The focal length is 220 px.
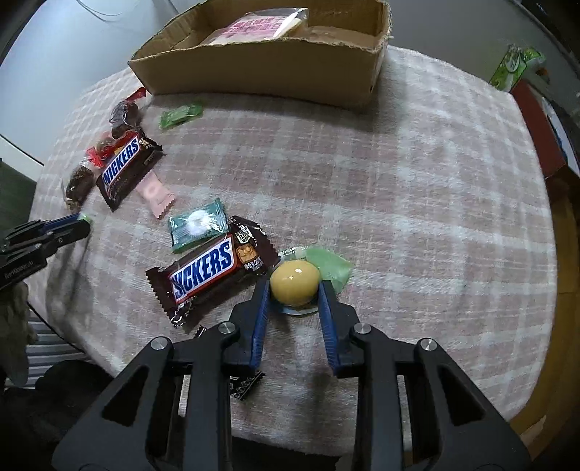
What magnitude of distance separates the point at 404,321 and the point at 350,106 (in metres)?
0.165

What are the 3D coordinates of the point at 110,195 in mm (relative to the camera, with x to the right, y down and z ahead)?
(-165, -31, 154)

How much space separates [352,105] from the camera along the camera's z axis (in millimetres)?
157

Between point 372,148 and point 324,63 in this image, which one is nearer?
point 324,63

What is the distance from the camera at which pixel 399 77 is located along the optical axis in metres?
0.171

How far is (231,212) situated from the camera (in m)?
0.149

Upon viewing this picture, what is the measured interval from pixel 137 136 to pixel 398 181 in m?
0.222

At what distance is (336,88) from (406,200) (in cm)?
9.8

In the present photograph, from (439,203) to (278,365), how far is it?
15.6 centimetres

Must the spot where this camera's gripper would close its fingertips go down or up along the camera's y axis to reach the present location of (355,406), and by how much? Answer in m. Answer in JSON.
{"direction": "down", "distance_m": 0.077}

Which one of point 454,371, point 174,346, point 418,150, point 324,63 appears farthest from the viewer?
point 418,150

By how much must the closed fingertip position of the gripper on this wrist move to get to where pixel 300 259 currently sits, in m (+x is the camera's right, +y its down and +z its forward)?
(0.005, -0.019, 0.002)

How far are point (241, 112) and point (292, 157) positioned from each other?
68 mm

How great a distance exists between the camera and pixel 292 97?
17.0cm

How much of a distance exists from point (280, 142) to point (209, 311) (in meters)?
0.131

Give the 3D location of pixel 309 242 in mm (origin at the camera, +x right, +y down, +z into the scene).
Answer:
(11, 8, 137)

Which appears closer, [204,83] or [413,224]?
[413,224]

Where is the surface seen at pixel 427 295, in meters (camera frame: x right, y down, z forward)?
(0.087, 0.042, 0.120)

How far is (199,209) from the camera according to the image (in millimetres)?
146

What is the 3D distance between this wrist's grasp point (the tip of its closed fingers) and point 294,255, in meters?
0.021

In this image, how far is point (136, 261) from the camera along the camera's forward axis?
0.479 ft

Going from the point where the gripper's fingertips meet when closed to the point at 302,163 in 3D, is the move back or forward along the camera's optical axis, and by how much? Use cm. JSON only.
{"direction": "forward", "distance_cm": 2.5}

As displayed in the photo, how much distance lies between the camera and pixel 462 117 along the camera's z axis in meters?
0.153

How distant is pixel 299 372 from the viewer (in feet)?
0.382

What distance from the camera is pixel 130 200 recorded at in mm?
161

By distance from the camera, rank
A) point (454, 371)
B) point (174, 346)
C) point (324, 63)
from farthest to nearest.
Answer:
point (324, 63) > point (174, 346) > point (454, 371)
